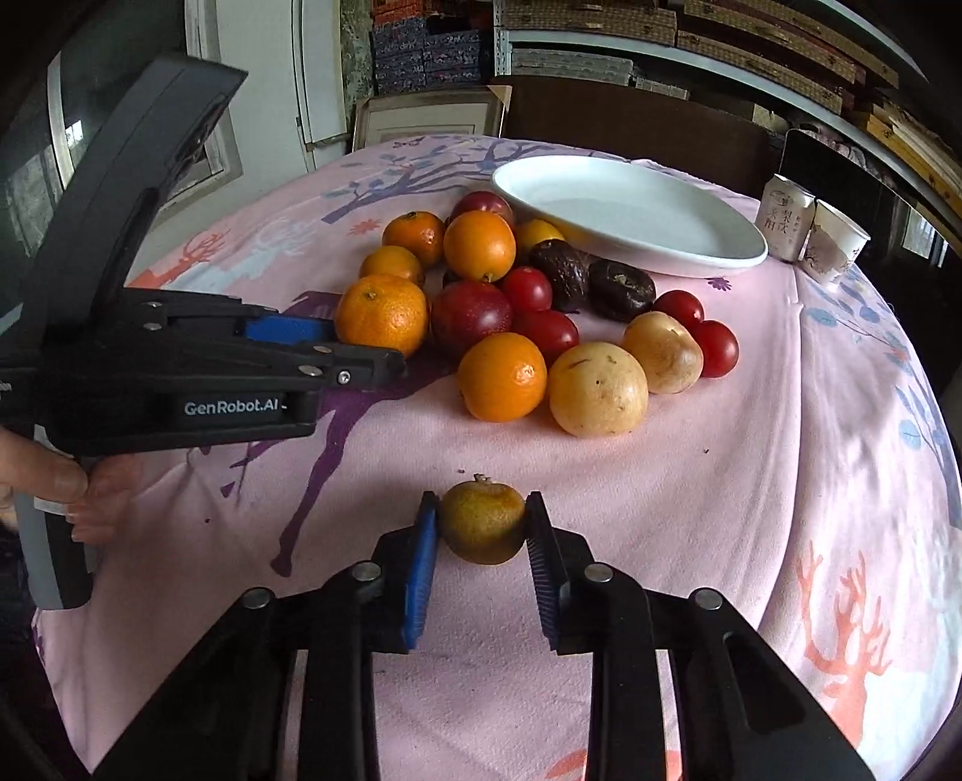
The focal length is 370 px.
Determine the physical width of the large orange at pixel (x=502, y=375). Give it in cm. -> I'd put it at 3.5cm.
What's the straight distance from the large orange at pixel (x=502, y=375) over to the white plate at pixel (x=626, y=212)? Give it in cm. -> I get 27.8cm.
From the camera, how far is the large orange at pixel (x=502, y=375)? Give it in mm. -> Roughly 140mm.
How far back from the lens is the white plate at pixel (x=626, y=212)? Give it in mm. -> Around 306mm.
